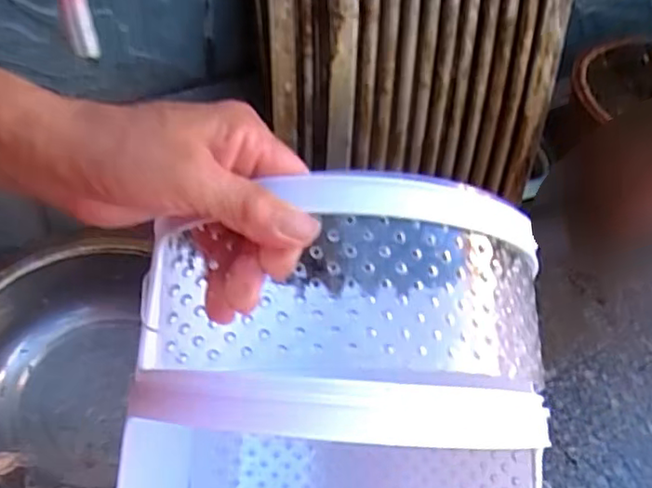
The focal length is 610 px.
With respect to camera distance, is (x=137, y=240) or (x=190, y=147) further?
(x=137, y=240)

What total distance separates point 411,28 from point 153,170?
45.7 centimetres

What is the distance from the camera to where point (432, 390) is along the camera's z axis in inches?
10.84

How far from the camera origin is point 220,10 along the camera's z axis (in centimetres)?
65.8

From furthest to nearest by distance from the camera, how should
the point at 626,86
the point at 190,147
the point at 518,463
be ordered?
the point at 626,86, the point at 518,463, the point at 190,147

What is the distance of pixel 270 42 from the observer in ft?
2.123

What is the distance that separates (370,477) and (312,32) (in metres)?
0.432

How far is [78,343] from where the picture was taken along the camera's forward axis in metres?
0.683

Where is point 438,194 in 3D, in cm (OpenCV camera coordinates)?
(5.3, -2.3, 30.5)

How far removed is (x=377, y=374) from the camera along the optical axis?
0.889ft

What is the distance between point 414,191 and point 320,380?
10.1cm

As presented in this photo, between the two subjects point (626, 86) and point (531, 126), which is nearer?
point (531, 126)

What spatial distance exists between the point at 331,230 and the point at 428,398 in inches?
3.44

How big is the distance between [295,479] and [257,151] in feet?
0.958

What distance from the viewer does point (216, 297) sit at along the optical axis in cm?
30.0

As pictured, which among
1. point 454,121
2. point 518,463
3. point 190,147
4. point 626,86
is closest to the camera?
point 190,147

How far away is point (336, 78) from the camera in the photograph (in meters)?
0.648

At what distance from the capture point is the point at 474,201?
0.315 metres

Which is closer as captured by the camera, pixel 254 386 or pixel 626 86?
pixel 254 386

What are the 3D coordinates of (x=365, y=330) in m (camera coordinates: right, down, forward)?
(0.017, 0.039, 0.278)

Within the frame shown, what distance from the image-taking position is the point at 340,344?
0.275m

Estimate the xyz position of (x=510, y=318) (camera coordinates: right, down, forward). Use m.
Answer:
(0.090, 0.038, 0.312)

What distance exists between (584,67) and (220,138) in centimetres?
74.2
